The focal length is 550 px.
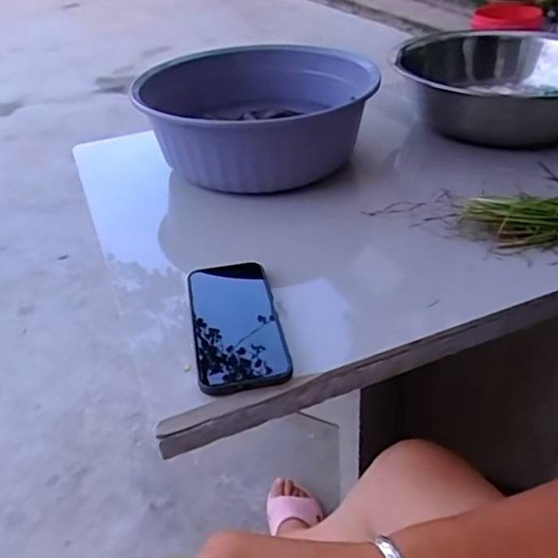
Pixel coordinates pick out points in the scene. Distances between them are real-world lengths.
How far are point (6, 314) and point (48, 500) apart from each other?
68.3 centimetres

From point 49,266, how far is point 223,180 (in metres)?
1.263

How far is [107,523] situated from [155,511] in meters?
0.094

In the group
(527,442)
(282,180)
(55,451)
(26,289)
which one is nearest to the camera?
(282,180)

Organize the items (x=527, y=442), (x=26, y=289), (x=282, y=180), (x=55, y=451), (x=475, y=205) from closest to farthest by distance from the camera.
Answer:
(x=475, y=205), (x=282, y=180), (x=527, y=442), (x=55, y=451), (x=26, y=289)

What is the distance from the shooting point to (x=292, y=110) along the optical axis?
2.828 ft

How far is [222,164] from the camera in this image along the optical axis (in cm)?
65.6

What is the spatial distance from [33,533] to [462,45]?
3.901 feet

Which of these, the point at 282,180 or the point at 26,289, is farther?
the point at 26,289

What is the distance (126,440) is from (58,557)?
24.4cm

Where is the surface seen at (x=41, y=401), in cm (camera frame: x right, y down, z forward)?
(-56.5, 29.0, 129.8)

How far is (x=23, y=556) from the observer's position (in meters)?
1.009

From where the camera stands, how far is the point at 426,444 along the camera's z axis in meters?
0.601

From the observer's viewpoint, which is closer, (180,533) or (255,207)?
(255,207)

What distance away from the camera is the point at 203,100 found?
2.888 feet

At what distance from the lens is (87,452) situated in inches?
45.79

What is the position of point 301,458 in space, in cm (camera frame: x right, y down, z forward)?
(4.5, 36.8, 113.3)

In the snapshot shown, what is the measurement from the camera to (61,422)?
123.5 centimetres

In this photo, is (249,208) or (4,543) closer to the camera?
(249,208)

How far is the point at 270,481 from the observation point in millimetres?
1096

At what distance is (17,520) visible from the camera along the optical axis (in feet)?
3.508

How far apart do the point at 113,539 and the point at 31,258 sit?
3.469 feet

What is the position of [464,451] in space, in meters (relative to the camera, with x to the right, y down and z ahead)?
(0.356, 0.330, 1.063)
